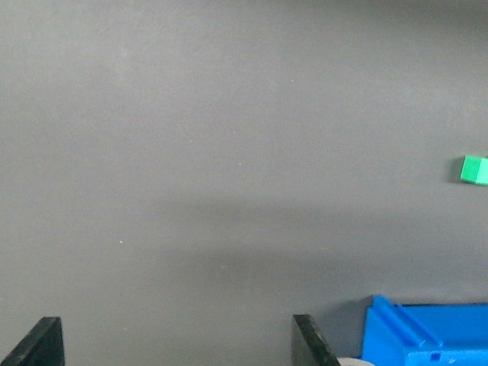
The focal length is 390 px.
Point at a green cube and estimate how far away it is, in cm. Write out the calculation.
Position in the image: (480, 170)
Edges: (480, 184), (484, 157)
Apparent size = sqrt((484 - 480)^2 + (184 - 157)^2) = 27 px
Physical size ≈ 3.8 cm
Depth = focal length * physical size / apparent size = 390 * 3.8 / 27 = 54.9 cm
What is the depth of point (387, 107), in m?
0.552
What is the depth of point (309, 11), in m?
0.519
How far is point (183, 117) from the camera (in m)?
0.545
